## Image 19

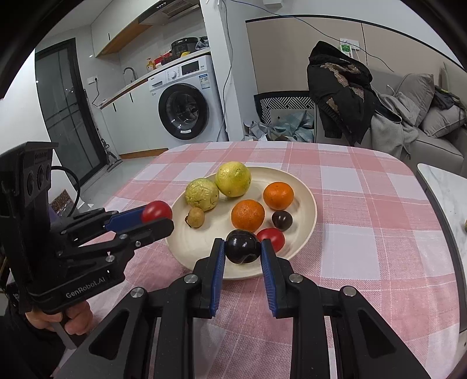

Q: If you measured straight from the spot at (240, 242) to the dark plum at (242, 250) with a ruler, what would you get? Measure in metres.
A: approximately 0.005 m
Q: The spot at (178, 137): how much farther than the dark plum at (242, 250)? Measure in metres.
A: approximately 1.265 m
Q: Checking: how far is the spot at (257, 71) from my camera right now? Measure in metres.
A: approximately 1.344 m
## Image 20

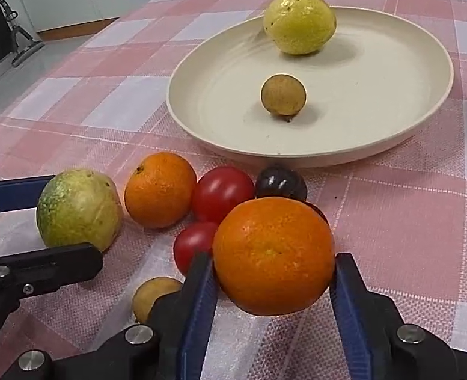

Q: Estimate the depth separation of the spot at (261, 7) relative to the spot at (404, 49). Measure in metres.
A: approximately 0.155 m
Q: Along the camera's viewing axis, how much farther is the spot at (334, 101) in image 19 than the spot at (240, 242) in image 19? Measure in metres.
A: approximately 0.510 m
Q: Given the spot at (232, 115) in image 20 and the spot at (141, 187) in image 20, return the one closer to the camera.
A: the spot at (141, 187) in image 20
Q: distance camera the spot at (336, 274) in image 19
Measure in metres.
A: approximately 0.154 m
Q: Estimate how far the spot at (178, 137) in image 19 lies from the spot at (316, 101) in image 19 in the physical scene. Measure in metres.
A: approximately 1.115 m
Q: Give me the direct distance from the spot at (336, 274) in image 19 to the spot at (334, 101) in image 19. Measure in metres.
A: approximately 0.765 m
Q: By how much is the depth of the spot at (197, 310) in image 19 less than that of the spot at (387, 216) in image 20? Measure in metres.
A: 0.101 m
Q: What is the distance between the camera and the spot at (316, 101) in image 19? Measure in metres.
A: approximately 0.707 m
